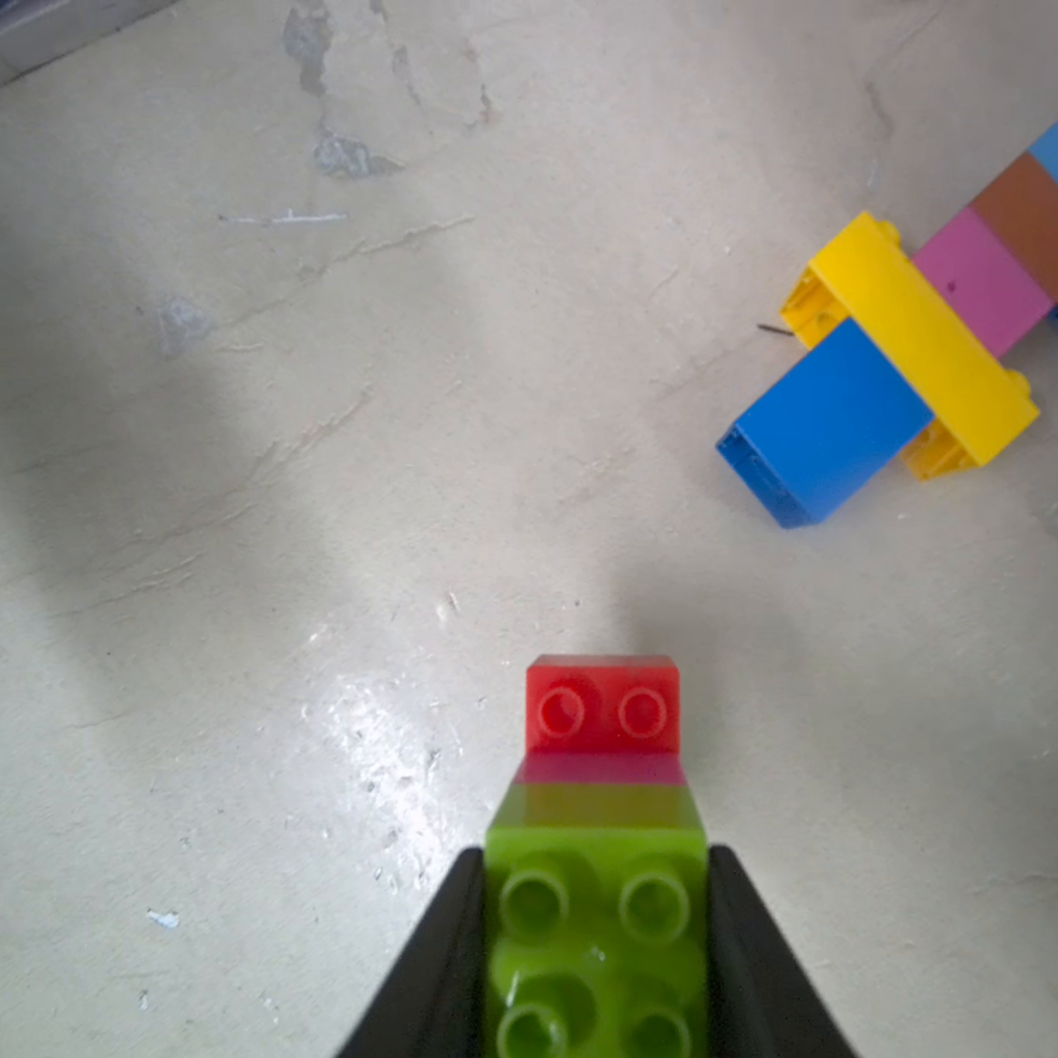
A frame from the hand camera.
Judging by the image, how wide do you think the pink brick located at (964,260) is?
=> 1.9 centimeters.
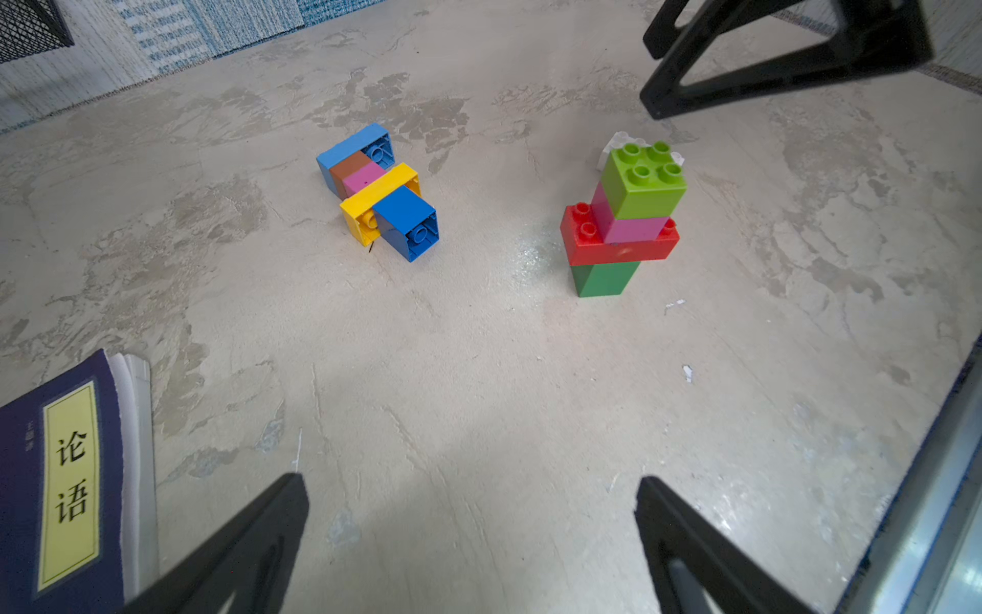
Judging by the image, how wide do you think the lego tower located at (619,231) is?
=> 5.7 centimeters.
